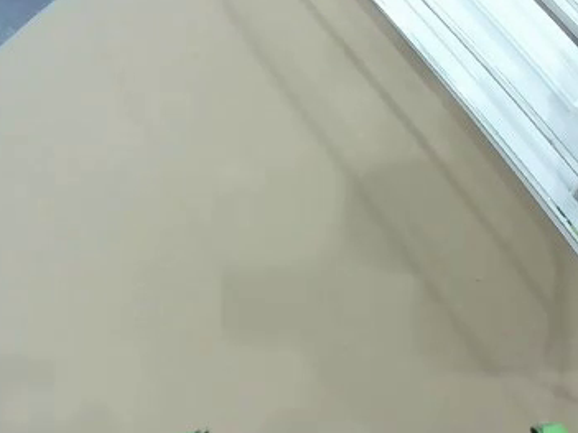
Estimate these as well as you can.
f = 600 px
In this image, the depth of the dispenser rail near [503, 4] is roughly 0.27 m.
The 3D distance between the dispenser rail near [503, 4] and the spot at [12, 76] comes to 0.30 m.
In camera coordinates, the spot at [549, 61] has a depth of 0.26 m.
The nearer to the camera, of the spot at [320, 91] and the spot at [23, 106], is the spot at [320, 91].
